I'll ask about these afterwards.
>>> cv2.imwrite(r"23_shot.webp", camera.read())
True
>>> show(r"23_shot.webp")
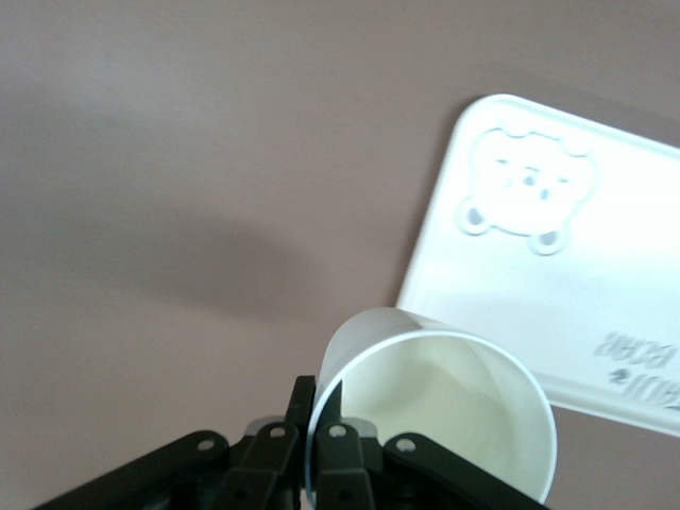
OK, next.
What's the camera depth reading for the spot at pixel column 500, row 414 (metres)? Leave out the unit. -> 0.166
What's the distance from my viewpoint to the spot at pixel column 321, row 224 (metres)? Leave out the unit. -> 0.319
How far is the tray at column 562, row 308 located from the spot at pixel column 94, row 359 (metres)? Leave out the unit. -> 0.387
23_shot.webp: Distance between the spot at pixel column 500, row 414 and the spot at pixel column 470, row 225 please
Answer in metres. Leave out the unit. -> 0.179
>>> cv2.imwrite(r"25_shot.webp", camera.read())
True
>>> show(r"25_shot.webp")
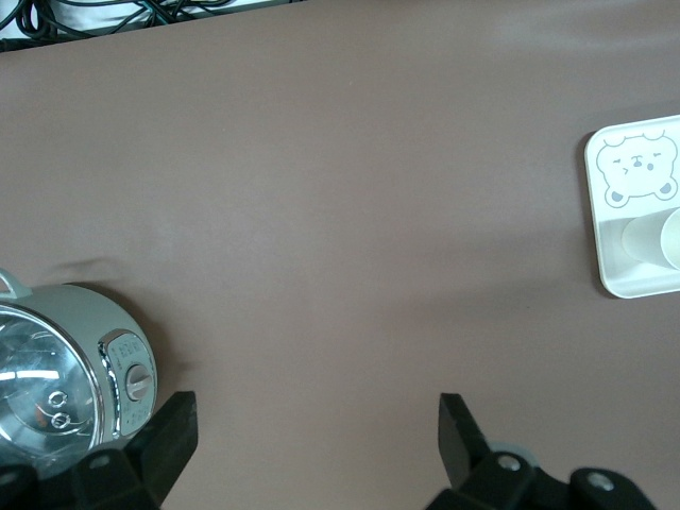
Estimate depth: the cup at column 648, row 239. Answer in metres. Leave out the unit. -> 0.470
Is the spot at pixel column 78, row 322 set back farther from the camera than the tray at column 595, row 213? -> No.
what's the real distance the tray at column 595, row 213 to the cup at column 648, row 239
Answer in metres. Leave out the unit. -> 0.071
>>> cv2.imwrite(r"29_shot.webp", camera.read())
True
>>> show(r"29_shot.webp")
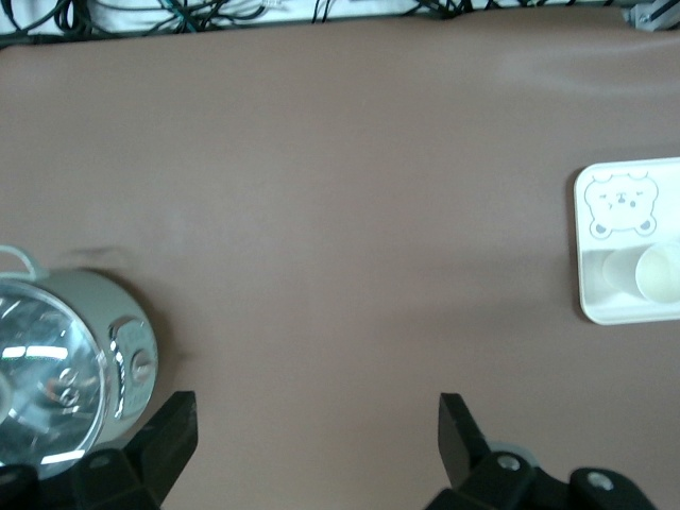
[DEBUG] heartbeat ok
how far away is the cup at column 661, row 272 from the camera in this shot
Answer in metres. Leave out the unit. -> 0.488
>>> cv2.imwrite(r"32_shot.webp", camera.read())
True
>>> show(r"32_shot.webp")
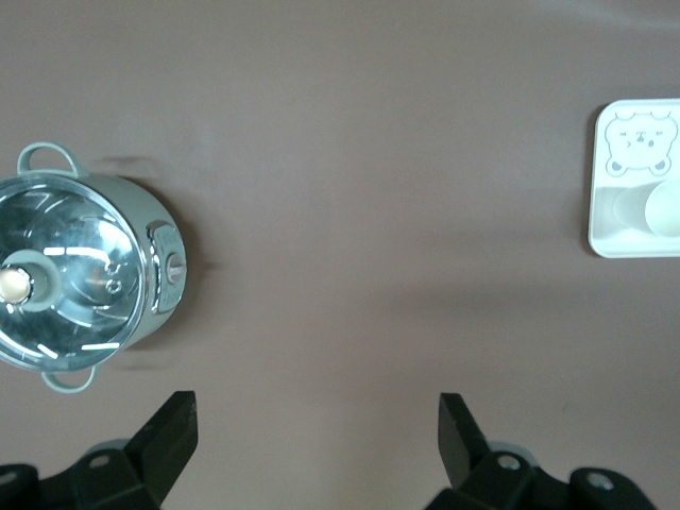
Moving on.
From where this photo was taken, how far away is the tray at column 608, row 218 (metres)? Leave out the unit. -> 0.597
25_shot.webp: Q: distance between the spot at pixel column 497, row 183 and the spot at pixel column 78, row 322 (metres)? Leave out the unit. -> 0.526
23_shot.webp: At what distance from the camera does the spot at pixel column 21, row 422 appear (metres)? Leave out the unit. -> 0.345
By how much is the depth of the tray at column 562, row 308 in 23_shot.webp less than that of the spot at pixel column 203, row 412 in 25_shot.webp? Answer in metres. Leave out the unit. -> 0.223
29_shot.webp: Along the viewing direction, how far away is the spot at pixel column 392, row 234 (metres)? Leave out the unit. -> 0.577
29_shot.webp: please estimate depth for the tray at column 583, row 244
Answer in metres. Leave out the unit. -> 0.569
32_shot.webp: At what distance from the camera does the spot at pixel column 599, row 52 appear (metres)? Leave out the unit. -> 0.571
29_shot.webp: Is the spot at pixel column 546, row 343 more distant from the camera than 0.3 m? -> Yes.
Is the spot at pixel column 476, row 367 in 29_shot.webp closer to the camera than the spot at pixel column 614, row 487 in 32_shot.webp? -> No.
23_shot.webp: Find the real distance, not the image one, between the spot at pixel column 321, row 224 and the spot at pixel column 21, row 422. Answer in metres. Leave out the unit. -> 0.304
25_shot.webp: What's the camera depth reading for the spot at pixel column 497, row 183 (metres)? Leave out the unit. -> 0.534
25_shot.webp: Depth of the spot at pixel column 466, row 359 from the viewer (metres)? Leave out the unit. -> 0.545
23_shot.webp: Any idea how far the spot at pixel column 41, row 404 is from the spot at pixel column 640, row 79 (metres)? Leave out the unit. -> 0.539
